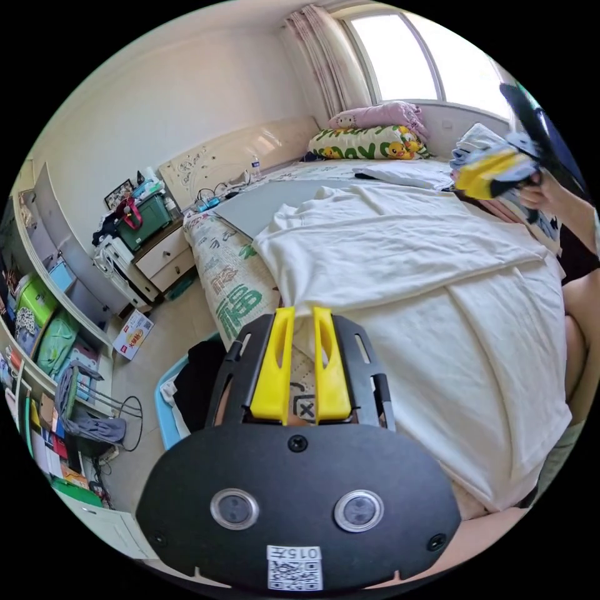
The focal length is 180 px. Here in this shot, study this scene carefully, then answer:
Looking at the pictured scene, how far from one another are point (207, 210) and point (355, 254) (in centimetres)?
128.3

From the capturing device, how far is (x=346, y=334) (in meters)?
0.10

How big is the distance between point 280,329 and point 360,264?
184 millimetres

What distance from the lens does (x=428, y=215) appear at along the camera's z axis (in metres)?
0.26

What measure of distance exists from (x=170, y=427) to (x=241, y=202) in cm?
103.9

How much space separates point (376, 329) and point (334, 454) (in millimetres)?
152

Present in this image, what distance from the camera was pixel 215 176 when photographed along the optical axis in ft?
4.44

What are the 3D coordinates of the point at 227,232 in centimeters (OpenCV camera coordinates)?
(-27.6, -27.4, 58.5)

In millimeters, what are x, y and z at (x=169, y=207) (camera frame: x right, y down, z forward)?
(-1206, -895, 1173)

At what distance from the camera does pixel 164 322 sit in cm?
115.2

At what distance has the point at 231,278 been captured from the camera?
0.36 m

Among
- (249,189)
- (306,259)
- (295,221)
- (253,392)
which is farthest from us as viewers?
(249,189)

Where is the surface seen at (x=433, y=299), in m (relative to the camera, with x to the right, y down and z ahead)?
(0.153, -0.008, 0.170)

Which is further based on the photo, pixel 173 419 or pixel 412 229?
pixel 173 419

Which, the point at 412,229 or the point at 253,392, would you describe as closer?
the point at 253,392

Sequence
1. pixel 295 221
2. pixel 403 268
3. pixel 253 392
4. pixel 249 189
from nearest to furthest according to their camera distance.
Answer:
pixel 253 392 → pixel 403 268 → pixel 295 221 → pixel 249 189

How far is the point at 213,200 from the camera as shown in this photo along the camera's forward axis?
3.692ft

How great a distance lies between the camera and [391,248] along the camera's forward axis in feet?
0.79

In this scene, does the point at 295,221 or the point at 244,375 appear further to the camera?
the point at 295,221

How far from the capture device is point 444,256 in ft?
0.65

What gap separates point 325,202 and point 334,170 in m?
0.65

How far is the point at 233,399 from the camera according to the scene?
0.207 feet

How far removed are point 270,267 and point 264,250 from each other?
0.07 m
